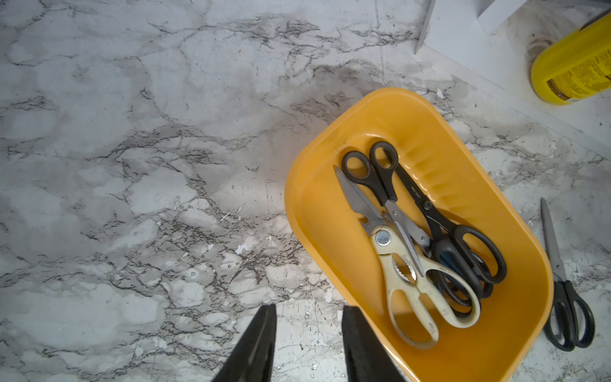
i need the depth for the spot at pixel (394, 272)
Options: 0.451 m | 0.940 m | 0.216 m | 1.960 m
0.216 m

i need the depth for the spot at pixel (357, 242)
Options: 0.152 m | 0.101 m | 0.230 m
0.230 m

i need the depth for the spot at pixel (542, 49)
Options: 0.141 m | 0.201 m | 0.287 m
0.287 m

